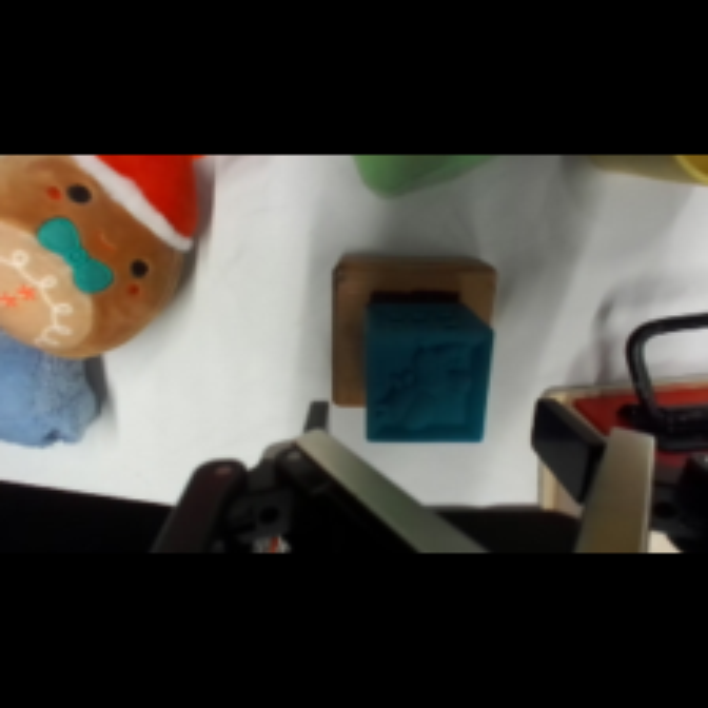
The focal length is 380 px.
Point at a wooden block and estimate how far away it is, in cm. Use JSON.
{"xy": [358, 279], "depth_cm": 20.2}
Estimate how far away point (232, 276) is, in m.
0.245
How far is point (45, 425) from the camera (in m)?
0.231
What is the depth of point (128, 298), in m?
0.195
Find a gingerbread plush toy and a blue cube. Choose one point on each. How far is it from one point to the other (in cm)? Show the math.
Gingerbread plush toy: pixel (93, 248), depth ≈ 17.8 cm
Blue cube: pixel (428, 368), depth ≈ 17.1 cm
Difference in the image plane ≈ 16.4 cm
Depth difference = 17.8 - 17.1 = 0.7 cm
Total distance = √(difference in the image plane² + depth difference²) = √(16.4² + 0.7²) = 16.4 cm
